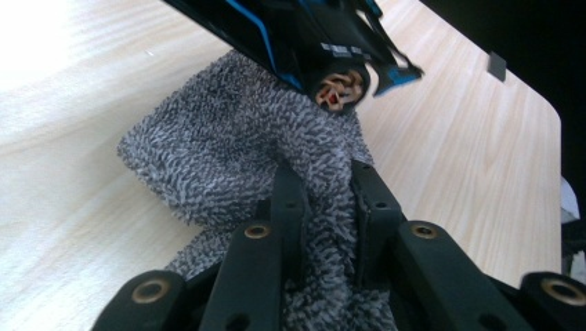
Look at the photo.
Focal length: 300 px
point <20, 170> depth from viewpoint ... 4.5 in
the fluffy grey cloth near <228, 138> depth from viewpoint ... 3.8 in
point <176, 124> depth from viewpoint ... 4.1 in
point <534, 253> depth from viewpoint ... 7.9 in
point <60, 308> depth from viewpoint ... 3.9 in
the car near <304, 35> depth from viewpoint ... 3.5 in
